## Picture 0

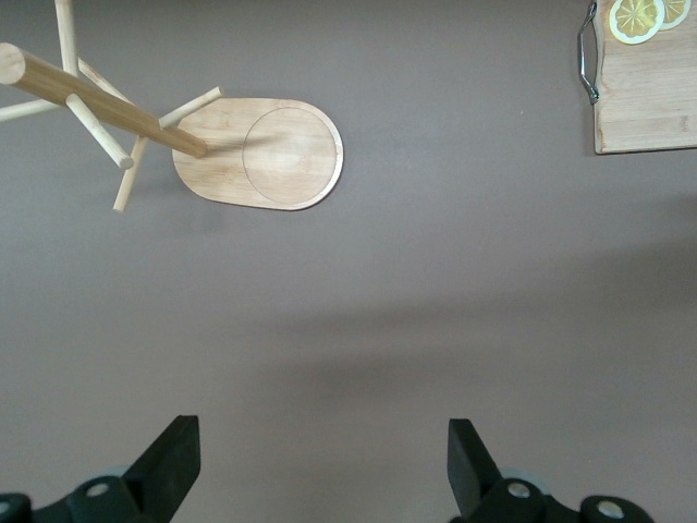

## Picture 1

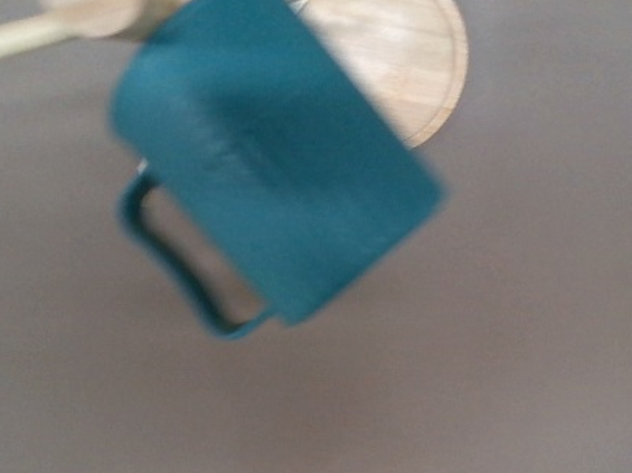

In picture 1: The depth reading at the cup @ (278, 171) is 7.7 in.
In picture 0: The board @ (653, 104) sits 19.3 in from the camera.
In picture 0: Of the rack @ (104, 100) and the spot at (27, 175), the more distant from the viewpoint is the spot at (27, 175).
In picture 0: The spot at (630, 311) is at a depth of 21.0 in.
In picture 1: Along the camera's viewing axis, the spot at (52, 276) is 18.4 in out.
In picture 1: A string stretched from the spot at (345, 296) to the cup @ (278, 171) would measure 12.0 in.
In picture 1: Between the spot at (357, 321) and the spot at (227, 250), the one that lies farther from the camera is the spot at (357, 321).
